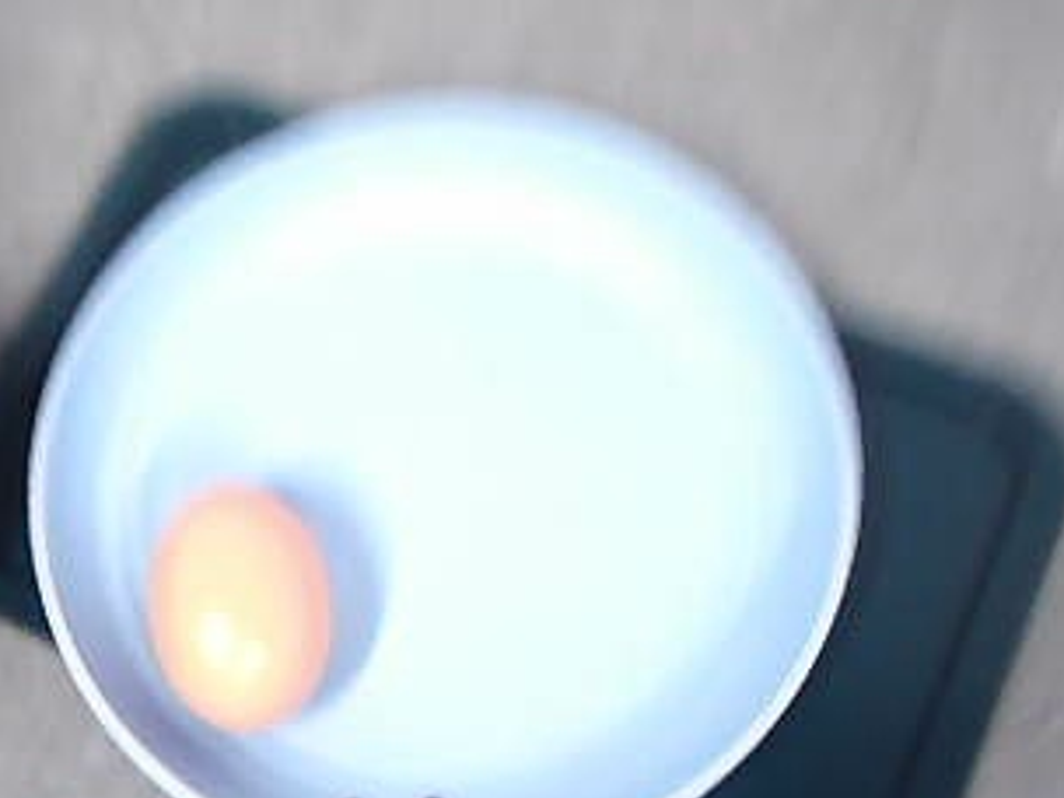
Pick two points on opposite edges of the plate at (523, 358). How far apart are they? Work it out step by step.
Real span ~ 19.8 cm
Opposite edges: (29, 488), (859, 488)
Span in the image = 859 - 29 = 830 px
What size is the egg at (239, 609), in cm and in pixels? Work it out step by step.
Real span ~ 5.7 cm
Opposite edges: (239, 484), (239, 729)
Span in the image = 729 - 484 = 245 px
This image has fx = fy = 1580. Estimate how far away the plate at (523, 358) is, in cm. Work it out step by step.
Depth = focal length * real span / span in the image = 1580 * 19.8 / 830 = 37.7 cm
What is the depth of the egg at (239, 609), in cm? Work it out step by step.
Depth = focal length * real span / span in the image = 1580 * 5.7 / 245 = 36.8 cm
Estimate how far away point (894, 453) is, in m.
0.40
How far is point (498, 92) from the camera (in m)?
0.46
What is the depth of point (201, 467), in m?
0.41
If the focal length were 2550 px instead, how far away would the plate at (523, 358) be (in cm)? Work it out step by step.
Depth = focal length * real span / span in the image = 2550 * 19.8 / 830 = 60.8 cm
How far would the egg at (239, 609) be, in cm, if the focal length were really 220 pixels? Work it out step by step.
Depth = focal length * real span / span in the image = 220 * 5.7 / 245 = 5.1 cm
